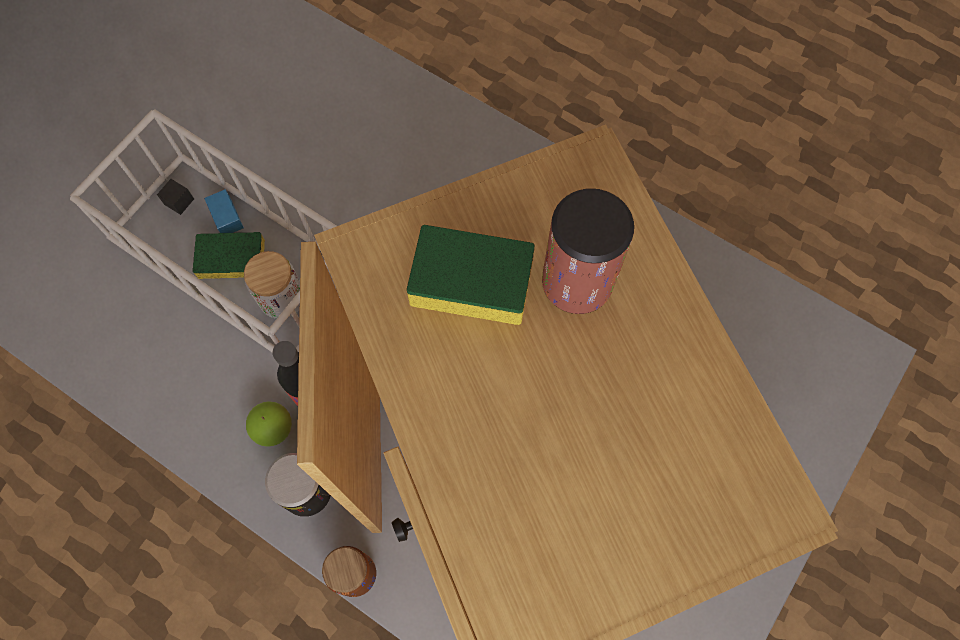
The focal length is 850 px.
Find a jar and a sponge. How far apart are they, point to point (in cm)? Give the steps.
Jar: pixel (349, 571), depth ≈ 111.8 cm
Sponge: pixel (470, 274), depth ≈ 75.1 cm
Gap in the image plane ≈ 40.6 cm
Depth gap = 111.8 - 75.1 = 36.7 cm
Distance = sqrt(gap in the image plane^2 + depth gap^2) = sqrt(40.6^2 + 36.7^2) = 54.7 cm
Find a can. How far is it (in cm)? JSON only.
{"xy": [294, 487], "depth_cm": 115.3}
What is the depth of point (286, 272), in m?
1.265
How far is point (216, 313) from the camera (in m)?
1.348
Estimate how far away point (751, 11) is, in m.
2.571
